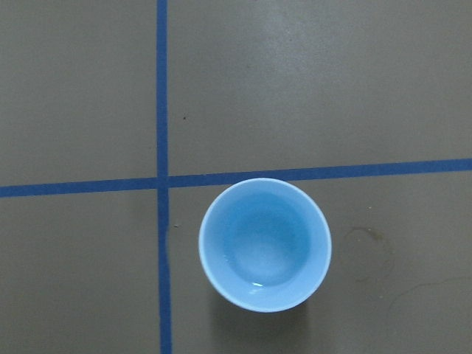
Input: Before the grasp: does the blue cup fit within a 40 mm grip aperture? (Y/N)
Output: N
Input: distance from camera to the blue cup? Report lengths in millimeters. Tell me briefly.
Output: The blue cup appears at a camera distance of 273 mm.
